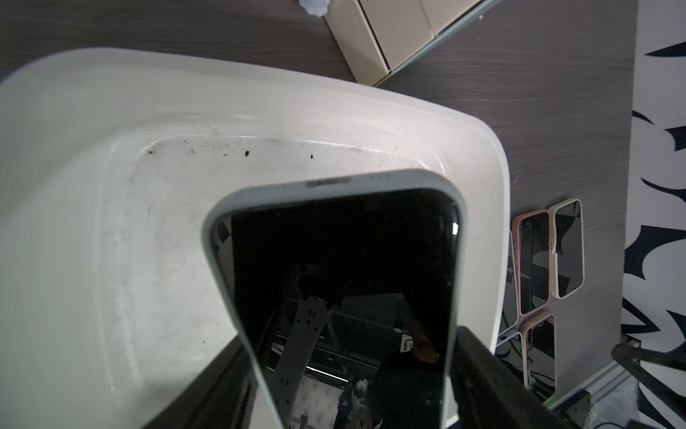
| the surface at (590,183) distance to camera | 42 centimeters |
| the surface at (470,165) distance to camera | 24 centimeters |
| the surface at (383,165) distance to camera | 25 centimeters |
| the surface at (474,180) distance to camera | 25 centimeters |
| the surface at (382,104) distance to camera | 18 centimeters |
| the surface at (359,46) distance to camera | 21 centimeters |
